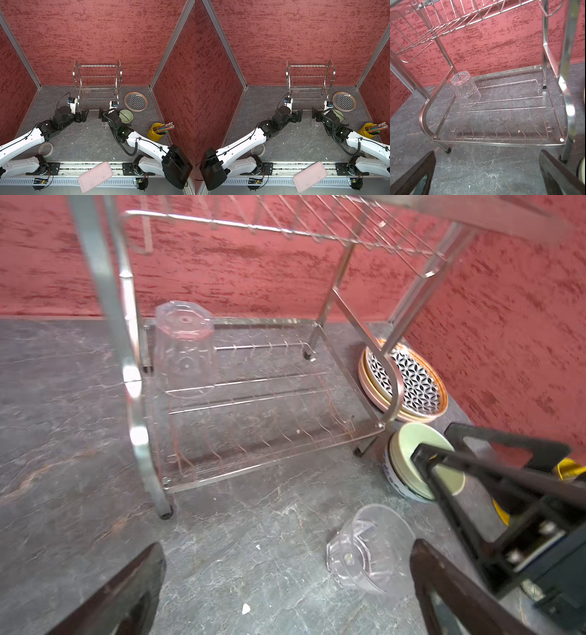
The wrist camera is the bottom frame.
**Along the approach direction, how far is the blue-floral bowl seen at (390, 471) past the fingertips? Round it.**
9 inches.

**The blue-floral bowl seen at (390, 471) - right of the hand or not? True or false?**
True.

